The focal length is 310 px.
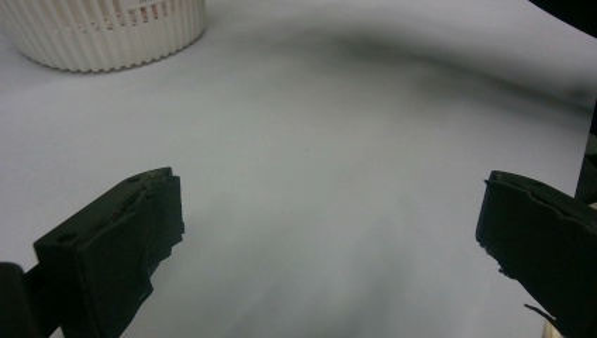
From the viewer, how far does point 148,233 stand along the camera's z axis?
0.072 meters

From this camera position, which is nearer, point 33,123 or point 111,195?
point 111,195

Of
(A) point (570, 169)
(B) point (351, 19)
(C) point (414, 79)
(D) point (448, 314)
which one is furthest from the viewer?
(B) point (351, 19)

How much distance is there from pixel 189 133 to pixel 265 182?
0.061 meters

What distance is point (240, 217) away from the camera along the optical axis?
158 millimetres

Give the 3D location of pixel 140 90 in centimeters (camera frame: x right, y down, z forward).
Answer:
(-11.2, -5.5, 21.5)

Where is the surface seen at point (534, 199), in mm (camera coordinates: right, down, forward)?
(53, 7, 68)

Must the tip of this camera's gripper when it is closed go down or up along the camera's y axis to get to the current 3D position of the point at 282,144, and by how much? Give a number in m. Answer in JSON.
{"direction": "up", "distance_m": 0.023}

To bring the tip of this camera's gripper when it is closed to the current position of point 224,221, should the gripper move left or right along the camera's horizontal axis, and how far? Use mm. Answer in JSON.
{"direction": "left", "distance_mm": 47}

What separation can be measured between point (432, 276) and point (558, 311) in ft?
0.286

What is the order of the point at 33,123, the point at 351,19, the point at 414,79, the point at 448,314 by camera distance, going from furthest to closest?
the point at 351,19, the point at 414,79, the point at 33,123, the point at 448,314

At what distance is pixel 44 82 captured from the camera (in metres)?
0.208

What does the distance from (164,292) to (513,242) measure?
127 millimetres

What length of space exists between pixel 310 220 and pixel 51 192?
133 mm

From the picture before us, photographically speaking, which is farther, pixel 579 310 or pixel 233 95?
pixel 233 95

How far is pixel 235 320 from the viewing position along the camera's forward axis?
125mm

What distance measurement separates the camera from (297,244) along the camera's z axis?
152 mm

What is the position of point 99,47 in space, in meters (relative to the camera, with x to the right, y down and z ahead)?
(-0.136, -0.083, 0.207)

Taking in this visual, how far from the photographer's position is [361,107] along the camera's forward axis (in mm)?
233

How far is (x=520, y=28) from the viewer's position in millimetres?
384

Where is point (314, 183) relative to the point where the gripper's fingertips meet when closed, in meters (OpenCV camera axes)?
(0.000, 0.001, 0.065)

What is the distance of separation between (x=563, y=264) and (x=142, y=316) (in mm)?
138

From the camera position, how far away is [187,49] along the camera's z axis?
0.257m

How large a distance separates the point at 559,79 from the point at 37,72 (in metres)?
0.457

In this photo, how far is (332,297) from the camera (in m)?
0.136

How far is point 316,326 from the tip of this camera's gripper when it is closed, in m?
0.060

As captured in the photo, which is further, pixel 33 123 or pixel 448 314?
pixel 33 123
